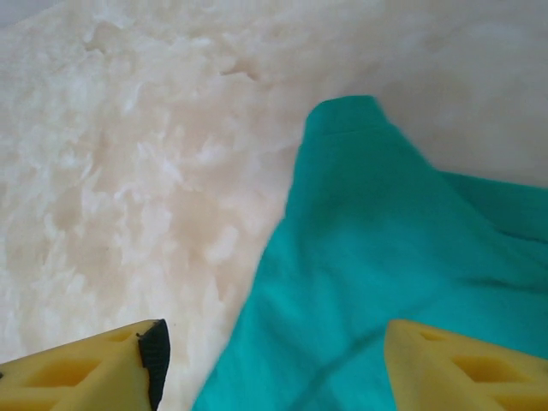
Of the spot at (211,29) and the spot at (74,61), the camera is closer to the spot at (211,29).
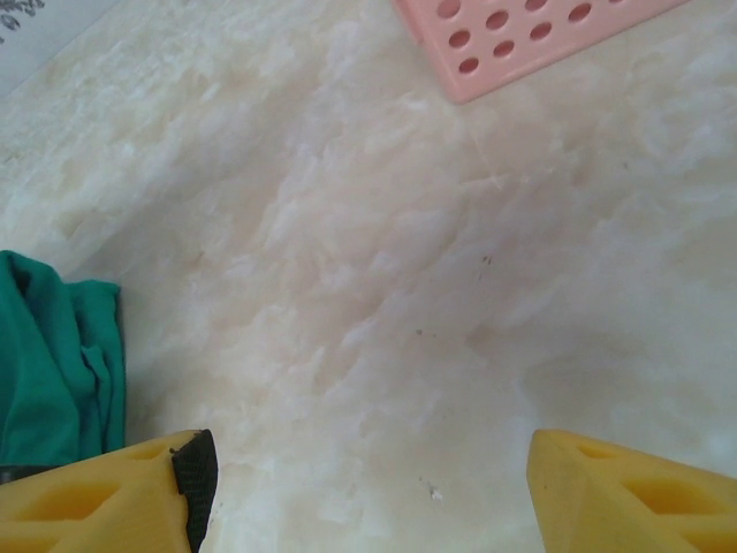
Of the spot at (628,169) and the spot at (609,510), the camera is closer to the spot at (609,510).
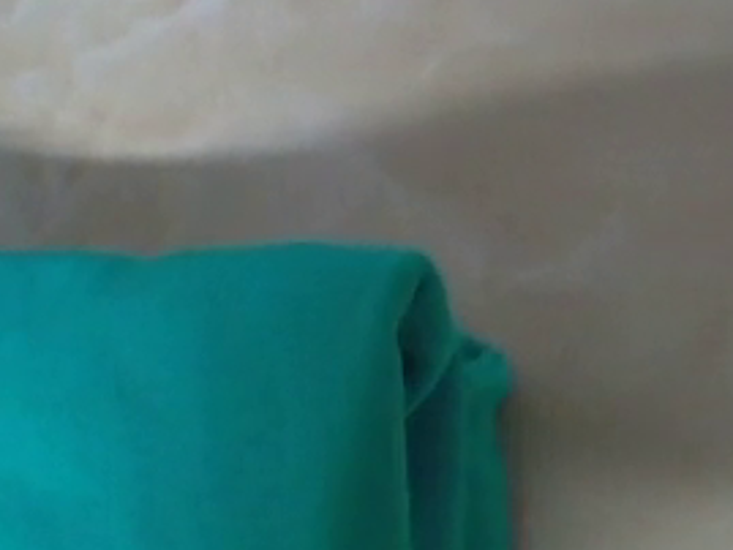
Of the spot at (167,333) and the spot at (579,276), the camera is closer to the spot at (167,333).
